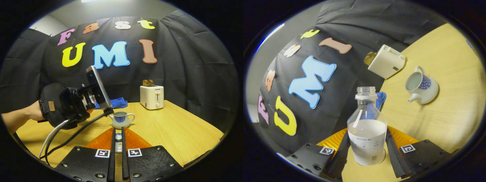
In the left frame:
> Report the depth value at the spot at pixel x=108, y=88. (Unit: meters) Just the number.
0.718
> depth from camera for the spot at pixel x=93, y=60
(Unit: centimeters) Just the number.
67.9
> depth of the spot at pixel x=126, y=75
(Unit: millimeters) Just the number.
699
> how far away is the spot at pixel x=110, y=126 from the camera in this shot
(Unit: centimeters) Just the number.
32.7
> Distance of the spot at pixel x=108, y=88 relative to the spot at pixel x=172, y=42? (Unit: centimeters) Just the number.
90.1
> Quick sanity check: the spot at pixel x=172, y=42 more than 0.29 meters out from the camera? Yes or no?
Yes
